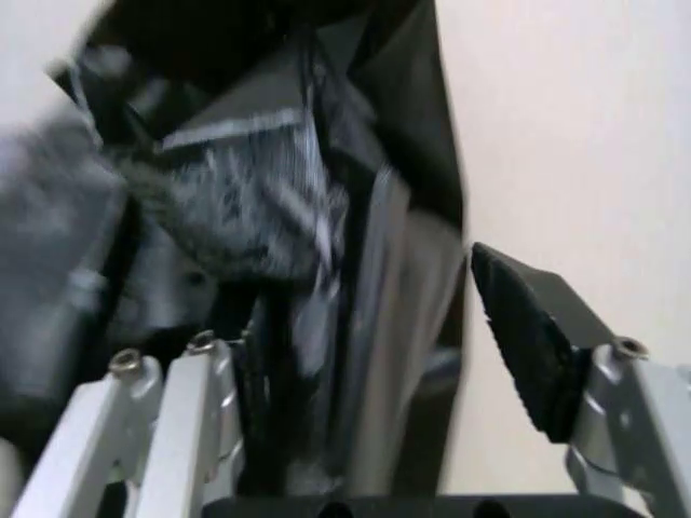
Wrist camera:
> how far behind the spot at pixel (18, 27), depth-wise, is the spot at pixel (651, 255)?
6.1 cm
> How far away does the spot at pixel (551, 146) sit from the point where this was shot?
29.2 cm
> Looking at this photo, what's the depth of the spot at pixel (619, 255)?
30.3 cm
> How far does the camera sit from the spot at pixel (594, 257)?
30.0 cm
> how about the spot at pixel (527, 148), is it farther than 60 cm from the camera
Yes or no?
No
